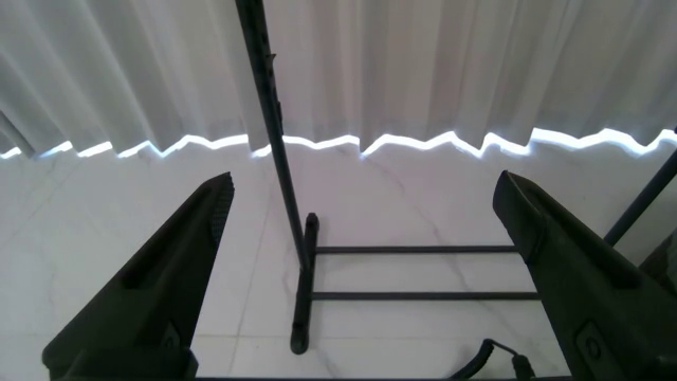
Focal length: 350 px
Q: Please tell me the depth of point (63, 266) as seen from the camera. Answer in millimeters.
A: 1009
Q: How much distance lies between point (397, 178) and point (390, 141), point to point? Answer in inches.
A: 8.4
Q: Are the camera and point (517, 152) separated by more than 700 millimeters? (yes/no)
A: yes
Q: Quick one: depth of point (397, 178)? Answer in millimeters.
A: 1229
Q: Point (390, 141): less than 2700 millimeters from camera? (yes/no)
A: yes
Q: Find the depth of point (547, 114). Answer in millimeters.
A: 1280
